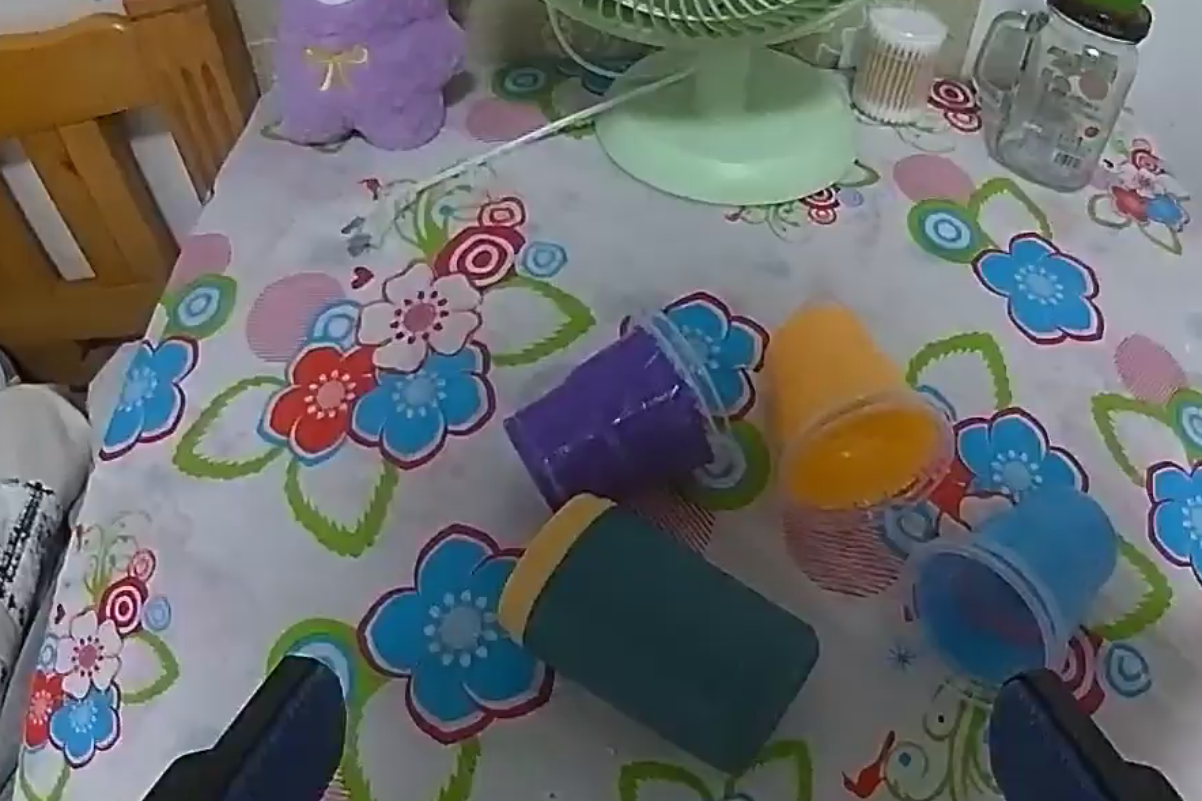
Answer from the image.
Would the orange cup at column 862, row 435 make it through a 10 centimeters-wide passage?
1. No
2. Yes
2
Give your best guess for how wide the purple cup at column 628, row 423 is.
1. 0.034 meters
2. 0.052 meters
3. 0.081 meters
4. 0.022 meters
3
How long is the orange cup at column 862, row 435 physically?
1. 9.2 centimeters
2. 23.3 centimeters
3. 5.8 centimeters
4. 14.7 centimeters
1
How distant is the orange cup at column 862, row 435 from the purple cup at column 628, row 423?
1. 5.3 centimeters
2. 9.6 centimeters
2
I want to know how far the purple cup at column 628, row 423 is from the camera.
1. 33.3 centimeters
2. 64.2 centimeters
1
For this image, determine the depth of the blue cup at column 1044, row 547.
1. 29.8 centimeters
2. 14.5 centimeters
1
